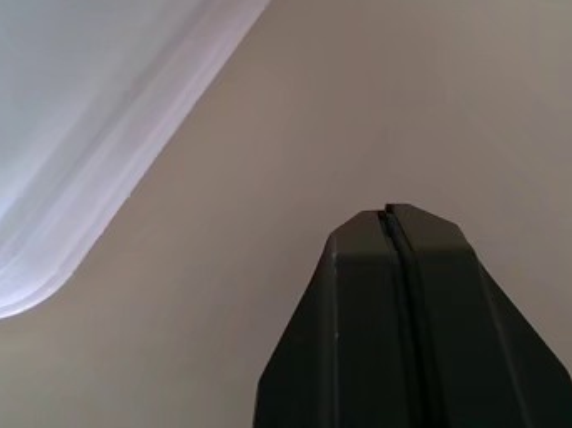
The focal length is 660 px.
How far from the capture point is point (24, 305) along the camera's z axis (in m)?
0.103

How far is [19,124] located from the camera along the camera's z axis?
0.091 m

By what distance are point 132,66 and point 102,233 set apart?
2.7 cm

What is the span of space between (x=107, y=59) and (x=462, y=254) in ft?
0.186

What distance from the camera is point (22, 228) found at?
92 mm

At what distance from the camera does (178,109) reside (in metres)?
0.108

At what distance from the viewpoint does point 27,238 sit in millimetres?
96

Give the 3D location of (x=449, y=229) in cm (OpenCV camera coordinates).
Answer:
(1.9, 0.2, 7.7)

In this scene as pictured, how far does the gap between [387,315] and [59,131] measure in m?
0.053

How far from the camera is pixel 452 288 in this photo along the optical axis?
6.7cm

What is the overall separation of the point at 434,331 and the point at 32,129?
0.061 meters

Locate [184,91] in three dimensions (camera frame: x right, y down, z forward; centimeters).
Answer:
(-1.6, -2.0, 10.8)

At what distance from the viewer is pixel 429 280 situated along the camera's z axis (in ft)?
0.221

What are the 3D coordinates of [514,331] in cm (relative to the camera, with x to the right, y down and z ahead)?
(2.2, 1.2, 6.4)

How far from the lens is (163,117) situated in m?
0.107

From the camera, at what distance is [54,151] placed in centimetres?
9.1
